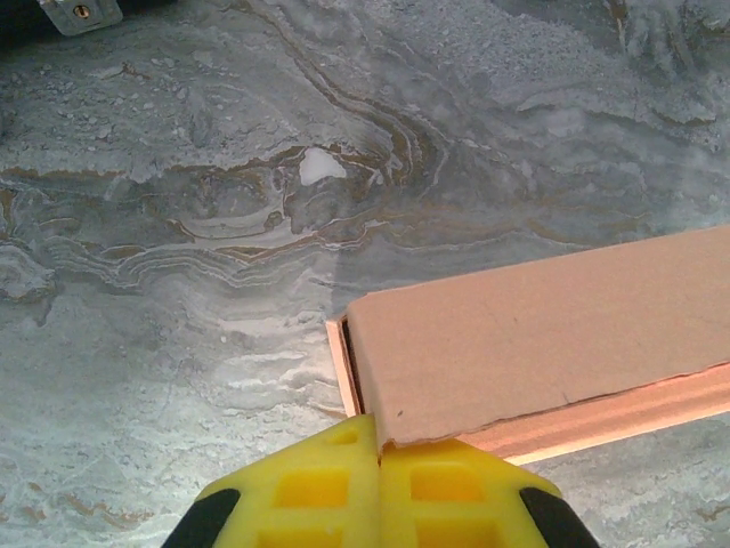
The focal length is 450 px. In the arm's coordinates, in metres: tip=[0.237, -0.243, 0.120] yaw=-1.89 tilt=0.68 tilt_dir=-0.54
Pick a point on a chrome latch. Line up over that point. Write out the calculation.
Chrome latch: pixel (74, 17)
Spot straight below the gripper: (333, 406)
Error right in the image ~ -0.111 m
Error up in the image ~ 0.153 m
Image right, in the arm's axes = (cos(yaw), sin(yaw)) = (cos(-1.89), sin(-1.89)) = (-0.314, -0.949)
Image up, in the arm's axes = (-sin(yaw), cos(yaw)) = (0.949, -0.314)
Move = error right * image right + error up * image up = -0.111 * (-0.314, -0.949) + 0.153 * (0.949, -0.314) = (0.180, 0.057) m
Target = tip + move = (0.237, -0.243) + (0.180, 0.057) = (0.417, -0.186) m
Distance to move = sqrt(0.180**2 + 0.057**2) = 0.189 m
Lined up already (within 0.02 m)? 0.189 >= 0.02, so no
